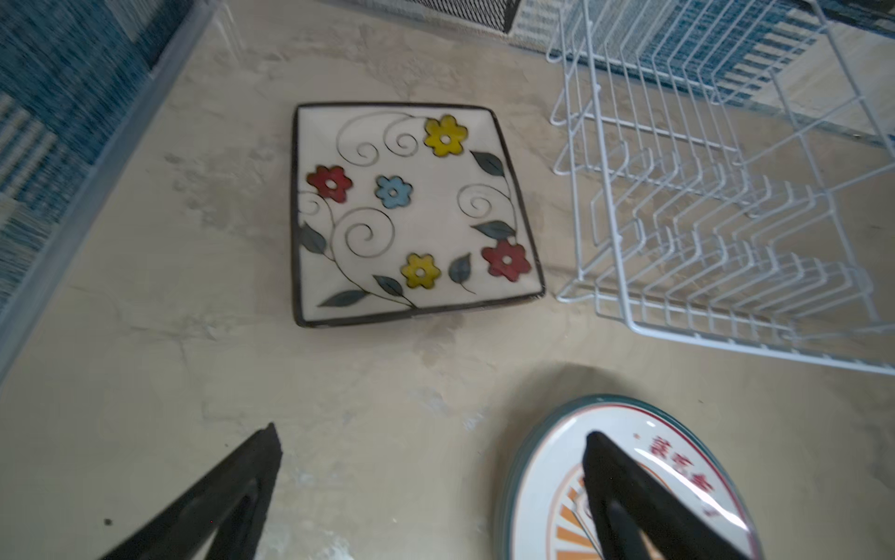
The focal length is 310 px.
[request] To get the dish rack at 697,263 out of the picture by the longest sideways route, do I slide it right or left?
[reply] left
[request] To look directly at the dish rack at 697,263, should a person sharing the camera's viewpoint turn left or right?
[reply] right
